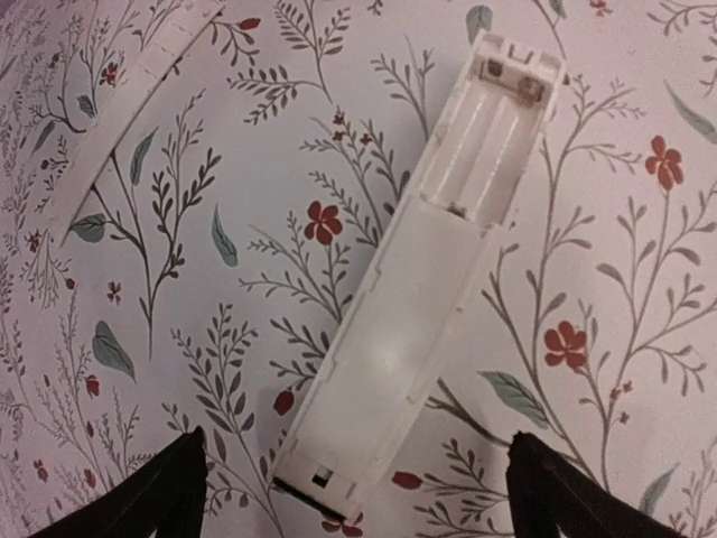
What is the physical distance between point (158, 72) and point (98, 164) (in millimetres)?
54

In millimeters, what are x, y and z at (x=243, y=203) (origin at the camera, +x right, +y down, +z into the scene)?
(-41, -22, 134)

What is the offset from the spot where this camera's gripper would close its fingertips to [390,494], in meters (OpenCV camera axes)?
(0.011, 0.025, 0.018)

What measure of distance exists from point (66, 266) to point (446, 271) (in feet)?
0.599

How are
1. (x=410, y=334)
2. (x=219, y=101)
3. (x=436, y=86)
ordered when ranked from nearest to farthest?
(x=410, y=334) → (x=436, y=86) → (x=219, y=101)

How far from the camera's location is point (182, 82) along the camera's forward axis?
149 millimetres

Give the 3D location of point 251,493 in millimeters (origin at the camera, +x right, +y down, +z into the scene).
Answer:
(-40, 87, 124)

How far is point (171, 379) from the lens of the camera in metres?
0.135

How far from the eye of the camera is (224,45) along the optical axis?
0.145 metres

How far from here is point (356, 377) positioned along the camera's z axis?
0.095 metres

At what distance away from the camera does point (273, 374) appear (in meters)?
0.125

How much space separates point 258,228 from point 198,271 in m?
0.030

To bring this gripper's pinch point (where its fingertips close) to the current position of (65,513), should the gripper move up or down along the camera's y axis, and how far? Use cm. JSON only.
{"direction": "down", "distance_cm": 9.8}

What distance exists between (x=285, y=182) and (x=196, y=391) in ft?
0.280

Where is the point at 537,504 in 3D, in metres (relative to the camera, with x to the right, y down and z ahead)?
(0.046, 0.061, 0.077)

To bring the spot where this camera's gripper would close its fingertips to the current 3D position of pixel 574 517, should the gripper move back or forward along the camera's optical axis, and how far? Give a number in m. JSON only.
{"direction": "back", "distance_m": 0.037}

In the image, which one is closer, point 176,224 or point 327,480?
point 327,480

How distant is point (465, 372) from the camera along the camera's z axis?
11.1cm

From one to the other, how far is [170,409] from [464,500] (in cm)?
11.6

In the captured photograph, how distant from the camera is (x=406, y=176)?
0.396 feet

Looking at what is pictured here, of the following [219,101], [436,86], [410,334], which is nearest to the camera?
[410,334]

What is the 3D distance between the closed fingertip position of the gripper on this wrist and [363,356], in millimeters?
28

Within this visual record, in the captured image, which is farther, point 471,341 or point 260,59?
point 260,59

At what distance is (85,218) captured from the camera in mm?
157

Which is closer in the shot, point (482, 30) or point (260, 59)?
point (482, 30)

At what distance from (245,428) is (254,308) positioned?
1.75 inches

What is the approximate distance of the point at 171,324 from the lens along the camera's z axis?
0.451 feet
